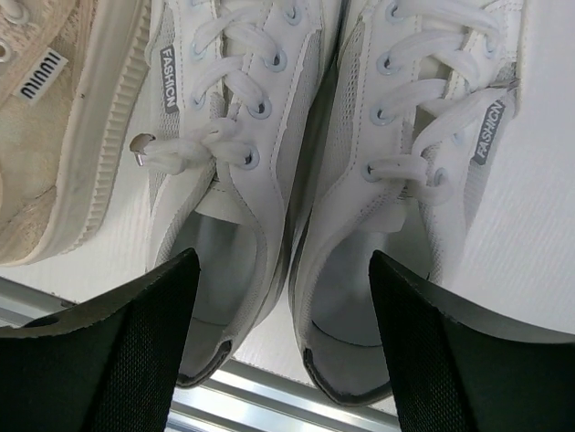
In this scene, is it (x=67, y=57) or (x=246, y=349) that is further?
(x=246, y=349)

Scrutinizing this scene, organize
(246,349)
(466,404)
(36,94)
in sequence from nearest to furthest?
(466,404), (36,94), (246,349)

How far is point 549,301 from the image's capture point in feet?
0.695

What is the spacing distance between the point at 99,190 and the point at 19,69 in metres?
0.080

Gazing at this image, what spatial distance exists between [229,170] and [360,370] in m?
0.106

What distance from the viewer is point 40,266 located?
0.794 ft

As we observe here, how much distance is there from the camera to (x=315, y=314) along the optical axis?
0.657 feet

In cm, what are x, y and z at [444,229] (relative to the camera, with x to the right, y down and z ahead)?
(5.9, 0.5, 13.2)

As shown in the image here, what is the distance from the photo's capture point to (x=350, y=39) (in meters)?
0.141

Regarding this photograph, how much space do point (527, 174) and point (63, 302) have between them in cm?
30.6

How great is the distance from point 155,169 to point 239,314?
7.0 cm

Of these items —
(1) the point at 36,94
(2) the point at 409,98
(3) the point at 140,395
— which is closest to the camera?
(3) the point at 140,395

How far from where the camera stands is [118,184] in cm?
22.0

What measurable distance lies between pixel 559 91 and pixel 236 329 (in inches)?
7.82

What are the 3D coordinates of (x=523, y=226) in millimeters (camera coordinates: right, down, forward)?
(135, 6, 201)

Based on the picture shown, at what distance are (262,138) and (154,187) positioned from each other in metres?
0.059

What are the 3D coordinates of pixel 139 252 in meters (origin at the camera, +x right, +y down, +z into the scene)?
(-0.096, 0.024, 0.230)

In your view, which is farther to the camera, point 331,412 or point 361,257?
point 331,412

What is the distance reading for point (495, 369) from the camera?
0.060 metres

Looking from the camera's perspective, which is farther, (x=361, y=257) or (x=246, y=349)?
(x=246, y=349)

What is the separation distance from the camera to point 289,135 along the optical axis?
136mm

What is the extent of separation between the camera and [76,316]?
8.1 cm

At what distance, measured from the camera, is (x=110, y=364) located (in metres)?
0.078
